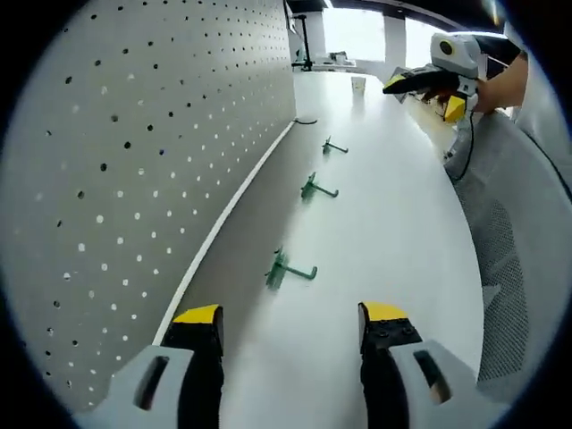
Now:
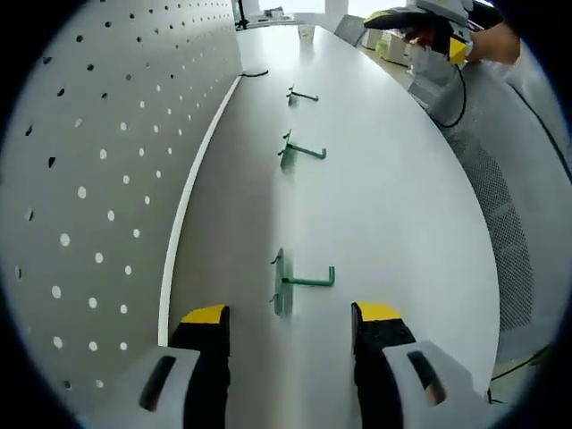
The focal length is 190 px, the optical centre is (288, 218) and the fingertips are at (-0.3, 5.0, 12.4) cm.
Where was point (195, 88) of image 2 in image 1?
[252, 128]
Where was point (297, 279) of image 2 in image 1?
[289, 267]
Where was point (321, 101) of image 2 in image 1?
[350, 153]
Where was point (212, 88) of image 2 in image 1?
[266, 130]
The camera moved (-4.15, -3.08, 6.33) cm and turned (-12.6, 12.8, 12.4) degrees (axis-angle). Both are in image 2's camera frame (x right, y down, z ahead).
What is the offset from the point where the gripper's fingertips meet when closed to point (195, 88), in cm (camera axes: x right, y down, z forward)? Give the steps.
Same point in image 1: (252, 128)
Lens distortion: too large to triangulate
Depth by eye ~ 15.3 cm
Right of the camera ~ -10.3 cm
Down from the camera ~ -14.4 cm
From the fingertips = (right, down, depth) - fingertips = (-10.3, -14.4, 15.3) - (-0.3, 5.0, 12.4) = (-10.0, -19.4, 2.9) cm
If I closed now, would that point be between the fingertips? no
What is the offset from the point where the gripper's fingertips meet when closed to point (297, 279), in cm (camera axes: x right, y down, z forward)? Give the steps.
Same point in image 1: (289, 267)
Lens distortion: small
With the camera's turn undone = (289, 267) rotated by (12.6, -12.8, -12.4) degrees = (253, 228)
Parallax in y = 228 - 279 = -51 px
Pixels from centre = 228 - 218 = 10 px
Depth = (focal length * move down - pixels from centre * move ahead) / parallax = (190 * (-3.08) - 10 * 6.33) / (-51) = (-585.2 - 63.3) / (-51) = -648.5 / (-51) = 12.7 cm
Right of the camera = (x - centre x) * depth / focal length = (297 - 288) * 12.7 / 190 = 0.6 cm
Down from the camera = (y - centre y) * depth / focal length = (279 - 218) * 12.7 / 190 = 4.1 cm
From the fingertips = (right, down, depth) - fingertips = (0.6, 4.1, 12.7) - (-0.3, 5.0, 12.4) = (0.9, -0.9, 0.3) cm
If I closed now, would that point be between the fingertips? yes
